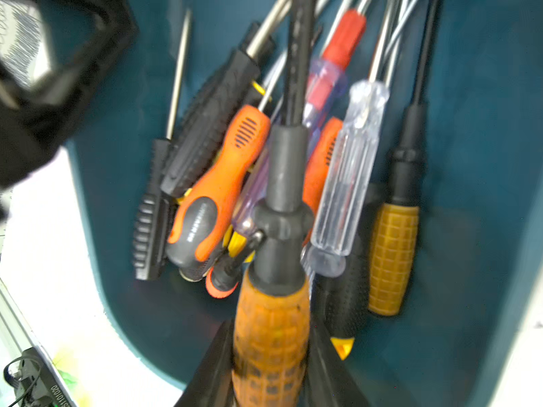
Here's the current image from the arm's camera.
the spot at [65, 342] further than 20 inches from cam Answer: no
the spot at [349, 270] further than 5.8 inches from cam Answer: no
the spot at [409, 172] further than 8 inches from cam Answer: no
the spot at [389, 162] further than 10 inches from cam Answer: no
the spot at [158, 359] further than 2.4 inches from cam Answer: yes
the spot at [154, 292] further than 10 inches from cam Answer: no
